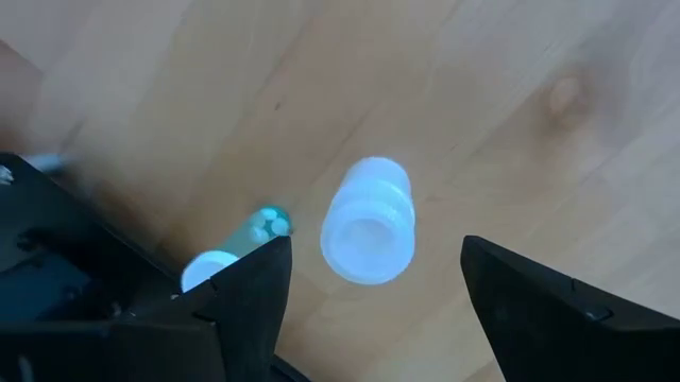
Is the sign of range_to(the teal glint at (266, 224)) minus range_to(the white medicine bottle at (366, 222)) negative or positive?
positive

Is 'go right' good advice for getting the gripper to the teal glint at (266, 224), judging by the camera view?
no

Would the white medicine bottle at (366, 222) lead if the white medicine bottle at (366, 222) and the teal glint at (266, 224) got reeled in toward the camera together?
yes

